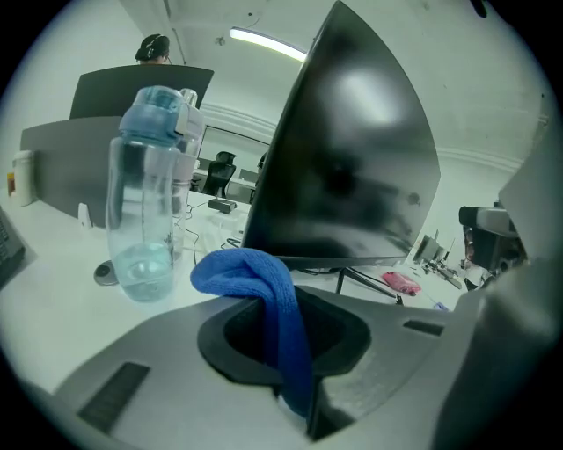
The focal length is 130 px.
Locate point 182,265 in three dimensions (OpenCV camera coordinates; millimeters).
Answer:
(-196, 89, 225)

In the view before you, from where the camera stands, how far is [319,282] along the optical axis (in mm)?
295

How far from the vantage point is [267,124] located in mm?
2405

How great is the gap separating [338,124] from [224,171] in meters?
2.011

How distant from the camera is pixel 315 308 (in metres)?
0.075

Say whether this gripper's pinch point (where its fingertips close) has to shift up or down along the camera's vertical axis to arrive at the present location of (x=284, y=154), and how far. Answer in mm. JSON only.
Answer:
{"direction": "up", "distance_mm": 112}

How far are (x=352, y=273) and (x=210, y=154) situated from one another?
3604 millimetres

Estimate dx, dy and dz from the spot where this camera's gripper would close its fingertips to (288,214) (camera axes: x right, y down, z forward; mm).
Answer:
(0, -61, 24)

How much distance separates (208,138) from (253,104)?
1.320 meters

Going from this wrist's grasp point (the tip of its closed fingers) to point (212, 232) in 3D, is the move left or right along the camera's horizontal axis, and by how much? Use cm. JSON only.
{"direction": "left", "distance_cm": 21.7}

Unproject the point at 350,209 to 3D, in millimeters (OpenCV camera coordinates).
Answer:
(94, -16, 165)

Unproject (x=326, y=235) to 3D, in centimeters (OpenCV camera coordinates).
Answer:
(6.1, 1.7, 16.8)

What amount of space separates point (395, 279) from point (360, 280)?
18.6 cm

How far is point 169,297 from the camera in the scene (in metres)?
0.153

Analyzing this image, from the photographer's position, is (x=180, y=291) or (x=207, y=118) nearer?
(x=180, y=291)

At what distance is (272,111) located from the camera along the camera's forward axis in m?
2.521

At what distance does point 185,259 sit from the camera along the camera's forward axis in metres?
0.242

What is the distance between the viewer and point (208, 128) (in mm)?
2557

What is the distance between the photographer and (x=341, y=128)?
114 millimetres

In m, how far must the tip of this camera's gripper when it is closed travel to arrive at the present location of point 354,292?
0.292

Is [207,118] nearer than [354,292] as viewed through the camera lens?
No

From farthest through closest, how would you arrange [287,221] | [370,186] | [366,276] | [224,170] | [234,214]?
[224,170] → [234,214] → [366,276] → [370,186] → [287,221]

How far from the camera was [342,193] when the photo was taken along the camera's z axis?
0.148m

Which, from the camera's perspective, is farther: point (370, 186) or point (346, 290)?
point (346, 290)

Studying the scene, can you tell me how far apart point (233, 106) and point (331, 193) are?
11.303ft

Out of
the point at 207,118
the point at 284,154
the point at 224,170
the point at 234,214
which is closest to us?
the point at 284,154

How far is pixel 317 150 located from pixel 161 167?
0.519 feet
